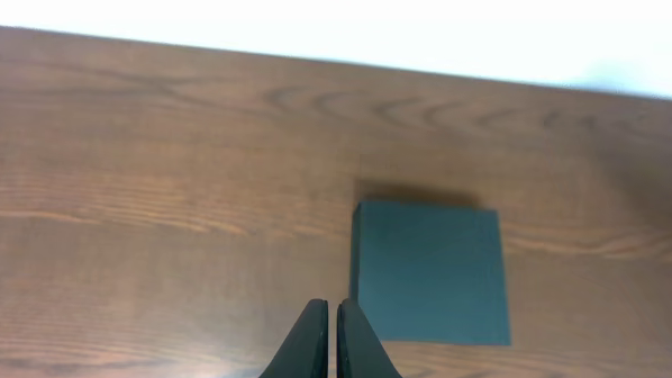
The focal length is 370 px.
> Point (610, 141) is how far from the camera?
71 centimetres
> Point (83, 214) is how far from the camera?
55 centimetres
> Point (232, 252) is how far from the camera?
55 centimetres
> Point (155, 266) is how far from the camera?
53 centimetres
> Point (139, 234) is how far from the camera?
55 centimetres
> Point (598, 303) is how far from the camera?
59 centimetres
